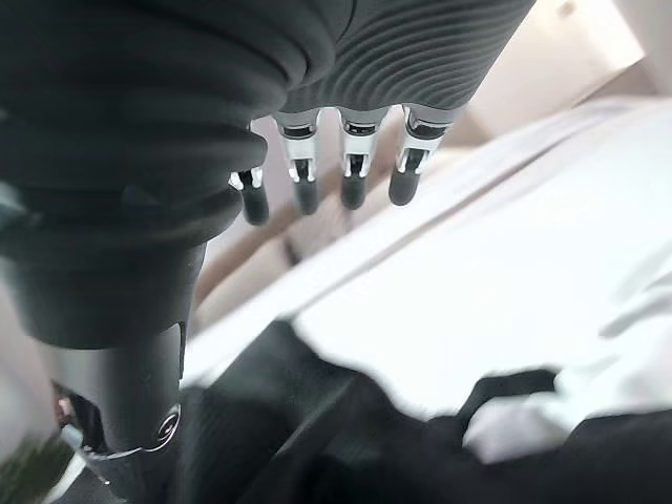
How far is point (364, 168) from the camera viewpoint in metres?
0.163

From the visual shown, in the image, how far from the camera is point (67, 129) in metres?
0.045

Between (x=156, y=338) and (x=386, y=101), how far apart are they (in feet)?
0.288

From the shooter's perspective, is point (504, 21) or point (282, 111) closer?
point (504, 21)

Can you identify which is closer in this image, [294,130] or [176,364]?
[176,364]

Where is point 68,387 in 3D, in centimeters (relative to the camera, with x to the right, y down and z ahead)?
(-4.8, 2.3, 6.3)

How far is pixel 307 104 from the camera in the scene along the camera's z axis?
0.099m

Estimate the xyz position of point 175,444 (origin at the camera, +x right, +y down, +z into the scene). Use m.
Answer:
(-0.037, 0.045, 0.085)

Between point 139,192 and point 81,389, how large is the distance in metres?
0.040

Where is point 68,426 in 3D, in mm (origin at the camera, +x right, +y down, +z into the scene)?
(-52, 33, 69)

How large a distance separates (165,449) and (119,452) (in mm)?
11

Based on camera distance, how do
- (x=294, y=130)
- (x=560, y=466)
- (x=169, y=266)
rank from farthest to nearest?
(x=294, y=130) > (x=560, y=466) > (x=169, y=266)

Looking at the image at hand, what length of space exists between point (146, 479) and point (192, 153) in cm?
8.2

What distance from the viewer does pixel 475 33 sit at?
0.071 m

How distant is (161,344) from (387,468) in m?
0.078

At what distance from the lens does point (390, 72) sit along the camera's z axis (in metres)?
0.084

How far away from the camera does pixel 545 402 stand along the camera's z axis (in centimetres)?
19.1

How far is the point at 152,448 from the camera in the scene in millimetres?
79

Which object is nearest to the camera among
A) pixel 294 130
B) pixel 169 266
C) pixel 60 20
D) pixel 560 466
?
pixel 60 20

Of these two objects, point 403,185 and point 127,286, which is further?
point 403,185

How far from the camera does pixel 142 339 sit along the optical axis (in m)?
0.063

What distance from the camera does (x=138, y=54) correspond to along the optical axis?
0.043 m
